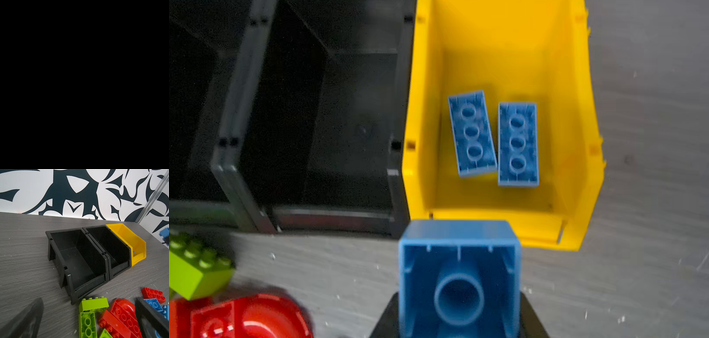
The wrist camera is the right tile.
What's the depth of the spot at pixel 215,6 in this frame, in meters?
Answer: ~0.246 m
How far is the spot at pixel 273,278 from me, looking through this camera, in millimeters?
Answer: ~270 mm
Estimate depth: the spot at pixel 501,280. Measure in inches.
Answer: ~3.3 in
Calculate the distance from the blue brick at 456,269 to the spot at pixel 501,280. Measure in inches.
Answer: ~0.5 in
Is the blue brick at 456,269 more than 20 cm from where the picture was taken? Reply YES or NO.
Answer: NO
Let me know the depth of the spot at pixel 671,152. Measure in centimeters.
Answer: ~23.6 cm
